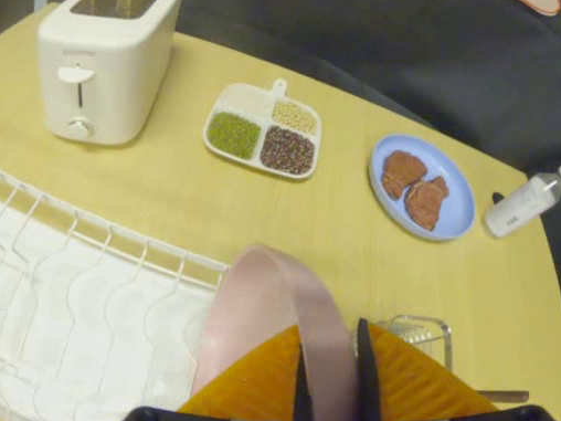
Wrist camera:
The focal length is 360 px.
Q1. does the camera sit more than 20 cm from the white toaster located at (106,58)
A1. Yes

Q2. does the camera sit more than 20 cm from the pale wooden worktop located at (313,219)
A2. Yes

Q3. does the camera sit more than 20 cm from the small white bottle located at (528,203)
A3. Yes

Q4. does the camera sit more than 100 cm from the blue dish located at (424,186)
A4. No

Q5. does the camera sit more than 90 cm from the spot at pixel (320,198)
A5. No

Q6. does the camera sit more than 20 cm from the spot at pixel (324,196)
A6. Yes

